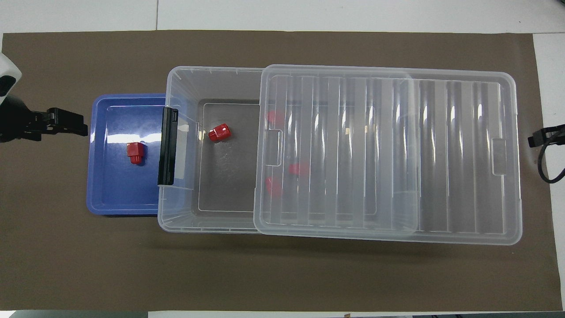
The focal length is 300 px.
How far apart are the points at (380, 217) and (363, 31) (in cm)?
56.2
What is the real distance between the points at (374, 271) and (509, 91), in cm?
54.5
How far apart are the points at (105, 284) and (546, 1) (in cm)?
151.4
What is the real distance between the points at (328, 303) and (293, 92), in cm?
58.0
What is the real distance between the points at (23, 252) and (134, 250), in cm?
30.9
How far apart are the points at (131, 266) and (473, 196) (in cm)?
86.5
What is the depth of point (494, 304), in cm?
81.2
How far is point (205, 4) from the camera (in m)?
0.916
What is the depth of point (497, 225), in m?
0.656
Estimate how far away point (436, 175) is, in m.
0.673
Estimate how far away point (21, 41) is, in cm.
91.3
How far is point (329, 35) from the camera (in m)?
0.894
